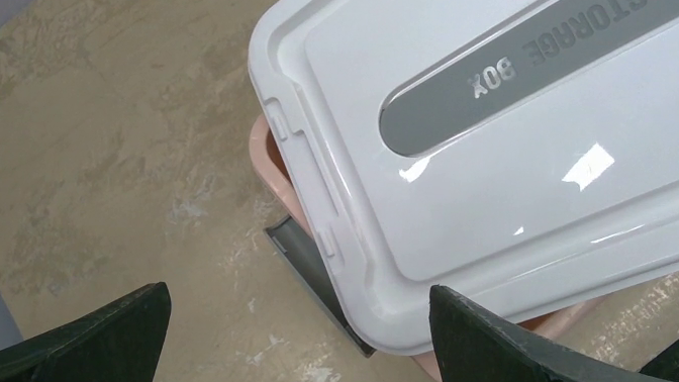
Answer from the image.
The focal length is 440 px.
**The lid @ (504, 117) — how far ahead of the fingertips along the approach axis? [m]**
0.109 m

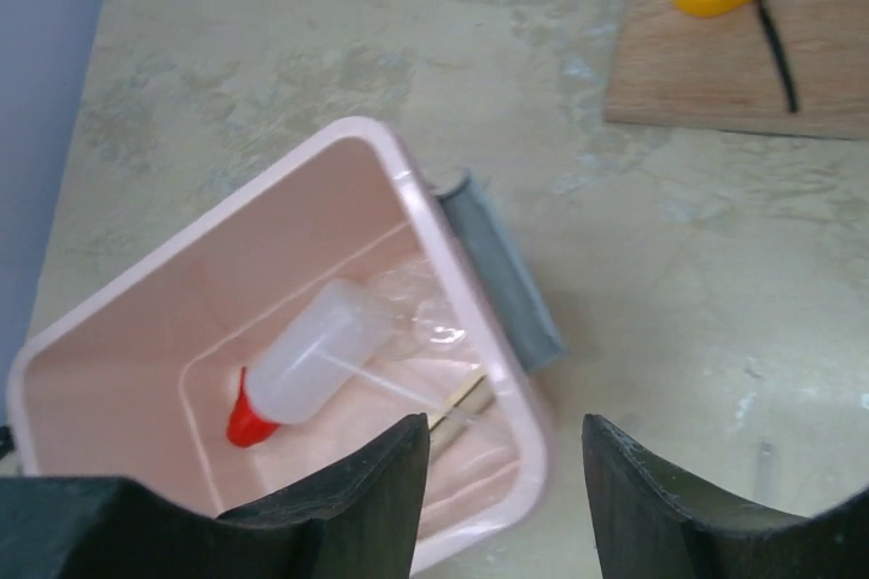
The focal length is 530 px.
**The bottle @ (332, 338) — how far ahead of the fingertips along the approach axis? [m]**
0.164 m

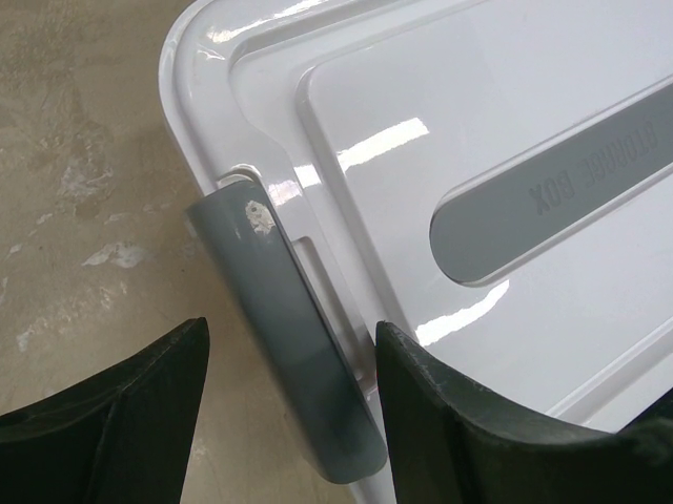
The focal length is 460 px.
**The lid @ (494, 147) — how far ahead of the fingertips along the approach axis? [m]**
0.058 m

